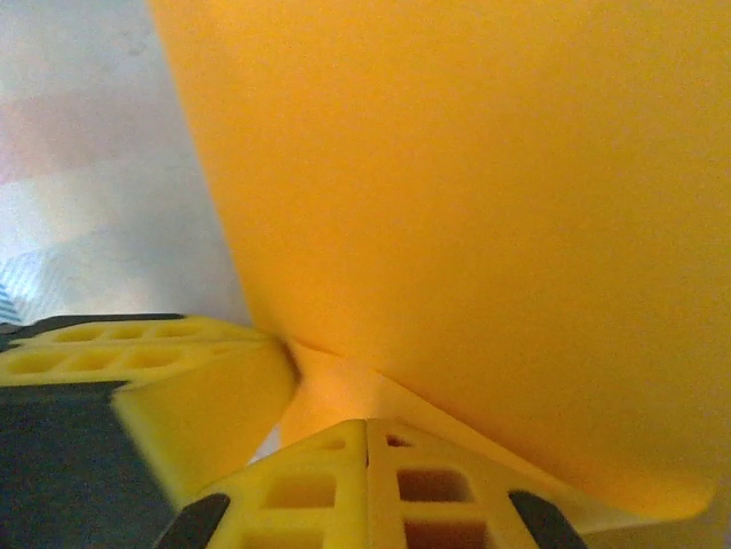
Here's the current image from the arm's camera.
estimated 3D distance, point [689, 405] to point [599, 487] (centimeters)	2.0
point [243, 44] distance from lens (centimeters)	8.0
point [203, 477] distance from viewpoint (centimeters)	8.9
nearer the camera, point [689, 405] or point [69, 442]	point [689, 405]
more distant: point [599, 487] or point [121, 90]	point [121, 90]
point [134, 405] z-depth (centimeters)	8.2
